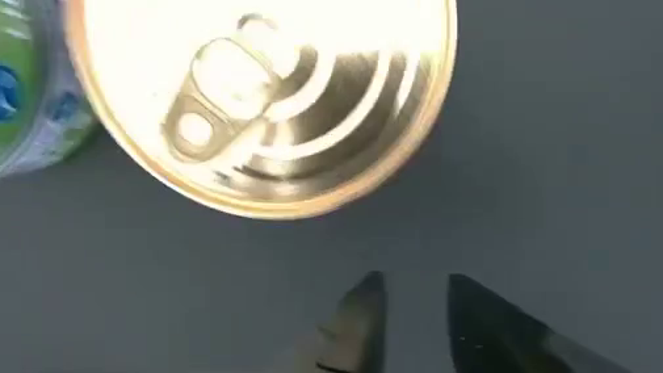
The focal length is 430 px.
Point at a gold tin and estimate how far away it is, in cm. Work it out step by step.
Location: (265, 80)
Endpoints: (89, 97), (444, 97)
Size in pixels = 444 − 89 = 355 px
Physical size ≈ 8.2 cm
Distance = focal length × physical size ÷ size in pixels = 430 × 8.2 ÷ 355 = 9.9 cm
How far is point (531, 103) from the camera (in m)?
0.143
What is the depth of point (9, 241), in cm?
15.0
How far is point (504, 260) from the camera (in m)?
0.159
